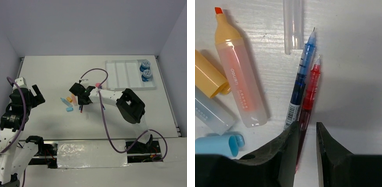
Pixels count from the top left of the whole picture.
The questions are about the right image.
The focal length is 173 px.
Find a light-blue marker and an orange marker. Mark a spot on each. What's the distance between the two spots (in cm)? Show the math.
Light-blue marker: at (200, 110), depth ≈ 15.9 cm
Orange marker: at (240, 84), depth ≈ 14.8 cm
Difference across the image ≈ 4.8 cm
Depth difference = 15.9 − 14.8 = 1.1 cm
Straight-line distance = √(difference across the image² + depth difference²) = √(4.8² + 1.1²) = 4.9 cm
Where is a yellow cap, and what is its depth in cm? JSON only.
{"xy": [202, 72], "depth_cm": 14.4}
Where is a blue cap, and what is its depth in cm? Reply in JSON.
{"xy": [219, 144], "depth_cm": 16.5}
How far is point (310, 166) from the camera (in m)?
0.183
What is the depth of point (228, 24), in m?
0.138
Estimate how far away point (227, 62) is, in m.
0.143
